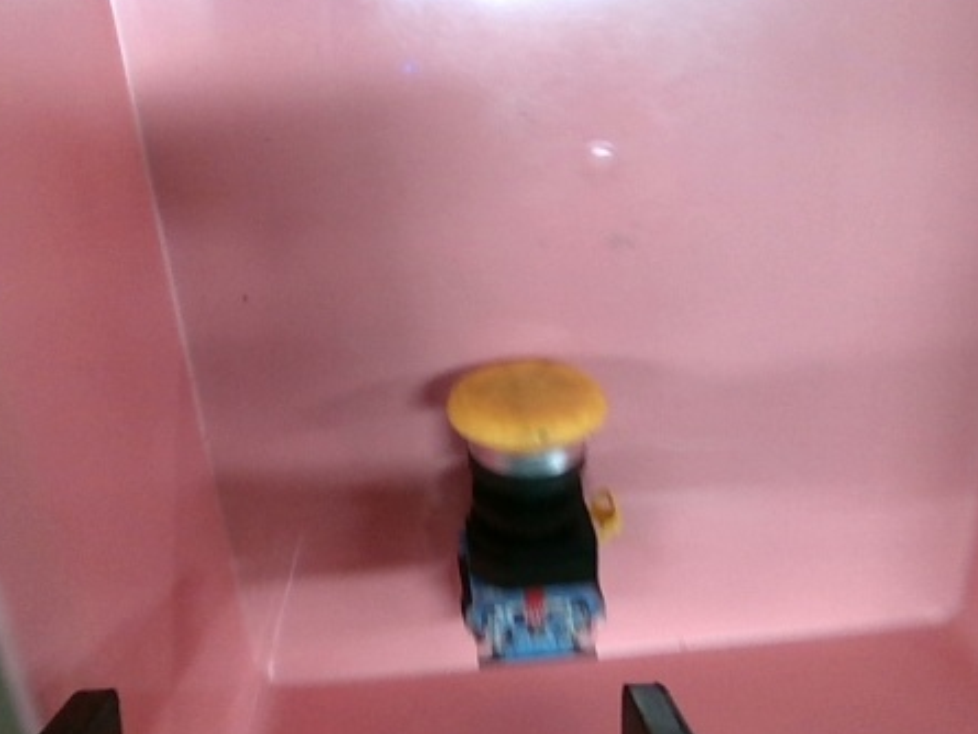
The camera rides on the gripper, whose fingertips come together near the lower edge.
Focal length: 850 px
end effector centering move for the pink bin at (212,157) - 40 mm left, 110 mm up
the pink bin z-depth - 200 mm
